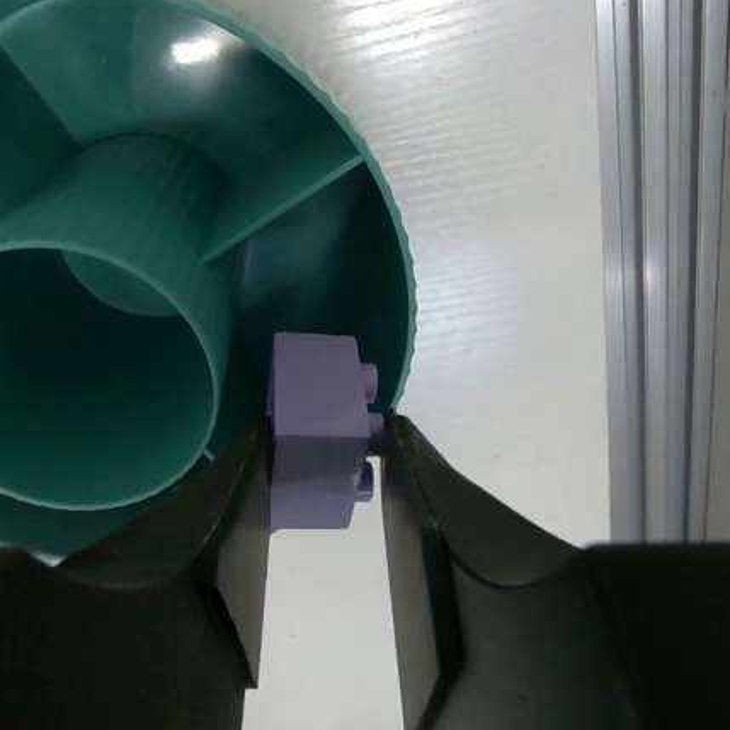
Q: An arrow in the image starts at the aluminium rail seen at [659, 220] and ends at the lavender brick seen at [319, 433]. Ignoring vertical movement, which way does it point, right or left?
A: left
Q: Does the lavender brick seen at [319, 433] fall short of being as close to the camera as the aluminium rail seen at [659, 220]?
A: no
Q: Sweeping across the picture rightward, which of the aluminium rail seen at [659, 220] or the lavender brick seen at [319, 433] gets touched first?
A: the lavender brick
Q: After turning the picture upside down, would the aluminium rail seen at [659, 220] end up nearer the bottom edge than the lavender brick seen at [319, 433]?
A: yes
Q: If the lavender brick seen at [319, 433] and the aluminium rail seen at [659, 220] were lined up directly in front of the lens without changing how far each is from it, which would stay fully visible, the aluminium rail seen at [659, 220] or the lavender brick seen at [319, 433]?
A: the lavender brick
